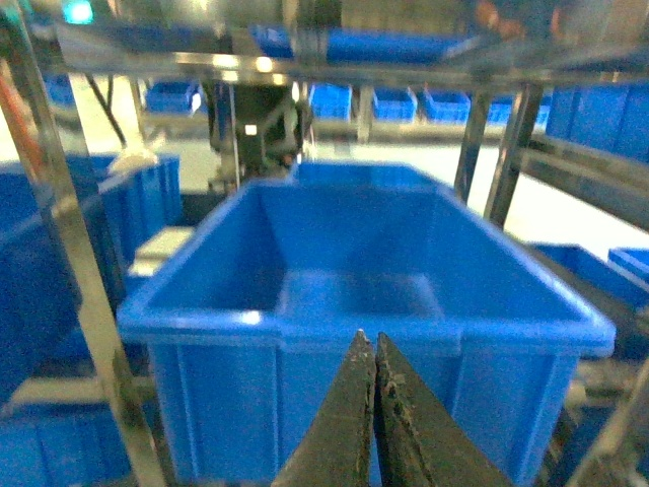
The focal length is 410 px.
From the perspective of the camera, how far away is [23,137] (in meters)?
0.338

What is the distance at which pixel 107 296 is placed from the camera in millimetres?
417

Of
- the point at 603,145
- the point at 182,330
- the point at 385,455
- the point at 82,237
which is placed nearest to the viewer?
the point at 385,455

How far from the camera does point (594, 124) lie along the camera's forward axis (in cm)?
94.9

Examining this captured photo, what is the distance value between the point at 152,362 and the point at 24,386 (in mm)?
290

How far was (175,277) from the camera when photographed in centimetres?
34.9

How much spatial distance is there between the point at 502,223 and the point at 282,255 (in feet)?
2.187

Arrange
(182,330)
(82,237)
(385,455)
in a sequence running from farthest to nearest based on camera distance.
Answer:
(82,237), (182,330), (385,455)

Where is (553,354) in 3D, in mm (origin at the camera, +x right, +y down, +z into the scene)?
(156, 71, 285)

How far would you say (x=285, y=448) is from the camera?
328 mm

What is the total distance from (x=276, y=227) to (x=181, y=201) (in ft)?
1.646

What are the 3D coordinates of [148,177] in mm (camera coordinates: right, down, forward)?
(-395, -165, 873)

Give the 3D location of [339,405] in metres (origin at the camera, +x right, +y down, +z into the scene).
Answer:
(0.001, 0.027, 0.072)

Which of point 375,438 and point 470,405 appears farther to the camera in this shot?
point 470,405

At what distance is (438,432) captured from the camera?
0.219 feet

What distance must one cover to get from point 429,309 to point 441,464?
0.623 m

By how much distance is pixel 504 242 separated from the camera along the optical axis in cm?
46.2

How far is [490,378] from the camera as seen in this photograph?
11.71 inches

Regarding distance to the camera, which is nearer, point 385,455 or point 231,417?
point 385,455

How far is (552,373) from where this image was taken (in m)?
0.291

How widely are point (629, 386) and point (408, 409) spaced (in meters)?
0.597

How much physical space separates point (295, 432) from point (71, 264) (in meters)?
0.269

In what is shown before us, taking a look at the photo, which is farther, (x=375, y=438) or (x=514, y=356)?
(x=514, y=356)
